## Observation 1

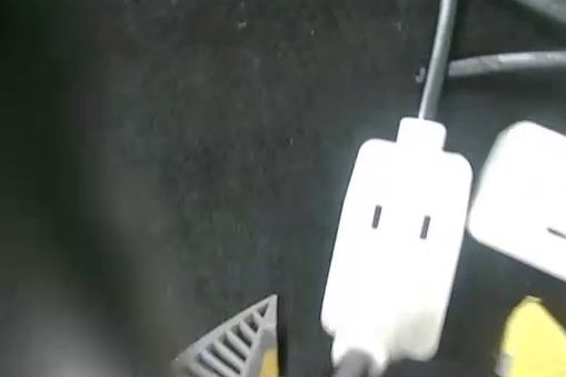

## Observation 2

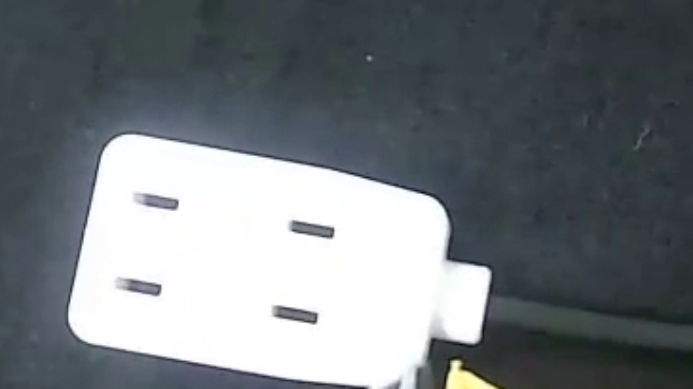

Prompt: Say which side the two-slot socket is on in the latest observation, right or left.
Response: Left

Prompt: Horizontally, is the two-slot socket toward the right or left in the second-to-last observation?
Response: Right

